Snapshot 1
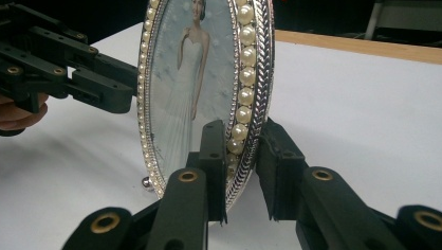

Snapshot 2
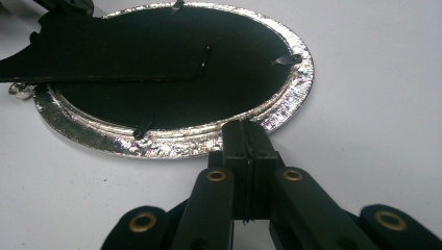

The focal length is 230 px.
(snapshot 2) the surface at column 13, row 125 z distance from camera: 13.7 cm
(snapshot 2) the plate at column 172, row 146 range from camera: 9.5 cm
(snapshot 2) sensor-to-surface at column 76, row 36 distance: 16.0 cm
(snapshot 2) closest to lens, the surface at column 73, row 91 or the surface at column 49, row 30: the surface at column 73, row 91
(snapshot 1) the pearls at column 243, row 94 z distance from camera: 8.8 cm
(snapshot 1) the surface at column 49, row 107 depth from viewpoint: 31.5 cm
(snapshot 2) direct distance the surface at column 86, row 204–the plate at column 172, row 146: 5.5 cm
